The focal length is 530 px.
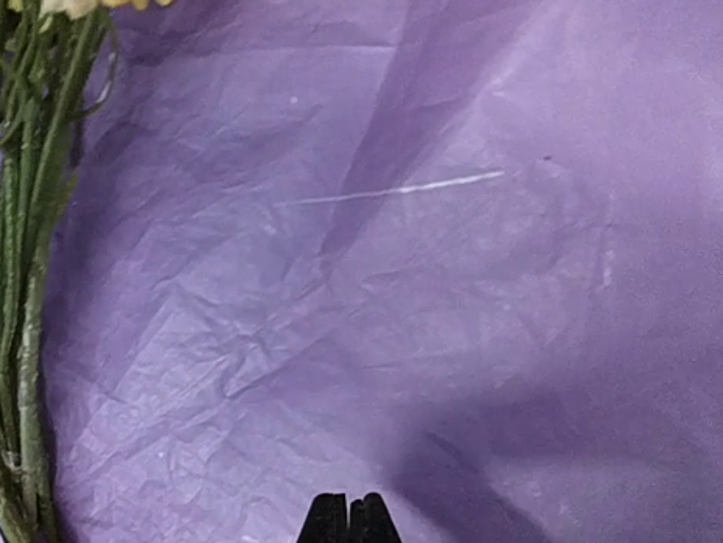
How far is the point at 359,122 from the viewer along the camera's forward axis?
0.364 feet

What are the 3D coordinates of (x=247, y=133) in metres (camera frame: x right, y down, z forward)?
(-0.026, -0.032, 0.118)

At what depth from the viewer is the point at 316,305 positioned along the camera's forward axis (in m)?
0.116

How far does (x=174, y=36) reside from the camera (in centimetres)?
12.5

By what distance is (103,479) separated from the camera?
14.0 cm

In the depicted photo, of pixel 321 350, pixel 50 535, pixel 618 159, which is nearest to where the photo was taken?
pixel 618 159

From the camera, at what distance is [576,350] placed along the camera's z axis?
10.0cm

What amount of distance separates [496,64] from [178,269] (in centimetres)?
8.8

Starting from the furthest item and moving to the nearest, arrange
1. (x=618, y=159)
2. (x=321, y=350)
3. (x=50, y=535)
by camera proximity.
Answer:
1. (x=50, y=535)
2. (x=321, y=350)
3. (x=618, y=159)

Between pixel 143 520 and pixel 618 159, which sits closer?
pixel 618 159

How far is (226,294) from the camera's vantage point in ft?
0.399

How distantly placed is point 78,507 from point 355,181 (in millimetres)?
138

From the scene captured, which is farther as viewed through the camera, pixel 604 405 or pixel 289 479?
pixel 289 479

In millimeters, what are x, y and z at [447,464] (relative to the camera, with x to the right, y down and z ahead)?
(19, 42, 110)

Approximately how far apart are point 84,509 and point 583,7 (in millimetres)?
197

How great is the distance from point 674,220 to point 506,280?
0.037 metres

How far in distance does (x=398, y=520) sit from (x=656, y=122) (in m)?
0.103

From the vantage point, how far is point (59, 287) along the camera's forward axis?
14.2cm

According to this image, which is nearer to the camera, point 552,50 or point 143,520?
point 552,50

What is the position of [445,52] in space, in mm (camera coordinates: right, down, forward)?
(18, -46, 105)

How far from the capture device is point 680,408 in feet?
0.309

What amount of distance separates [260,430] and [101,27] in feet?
0.316

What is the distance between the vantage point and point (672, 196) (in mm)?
93
